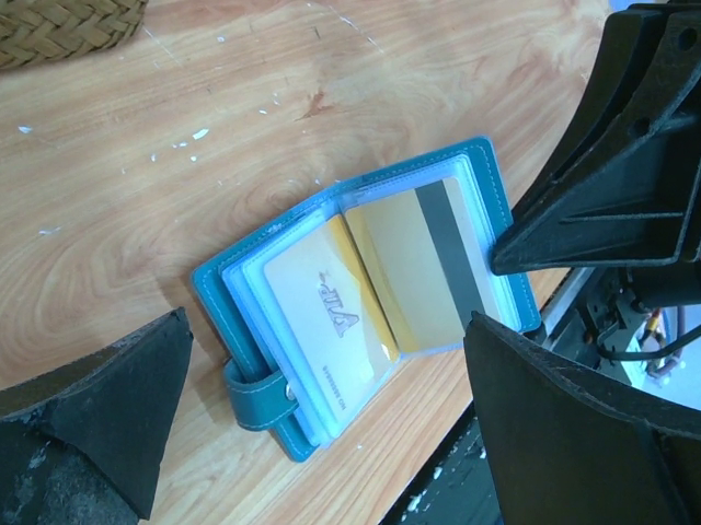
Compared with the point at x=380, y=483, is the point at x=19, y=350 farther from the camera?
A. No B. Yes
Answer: A. No
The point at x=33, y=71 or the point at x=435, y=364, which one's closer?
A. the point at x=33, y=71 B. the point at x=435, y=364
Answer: A. the point at x=33, y=71
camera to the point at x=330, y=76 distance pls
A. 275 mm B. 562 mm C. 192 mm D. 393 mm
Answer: A. 275 mm
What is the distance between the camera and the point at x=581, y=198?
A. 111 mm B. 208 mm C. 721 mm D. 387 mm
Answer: B. 208 mm
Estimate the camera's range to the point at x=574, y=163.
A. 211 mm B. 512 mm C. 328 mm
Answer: A. 211 mm
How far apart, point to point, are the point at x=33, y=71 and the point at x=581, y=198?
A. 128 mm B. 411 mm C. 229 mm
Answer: C. 229 mm
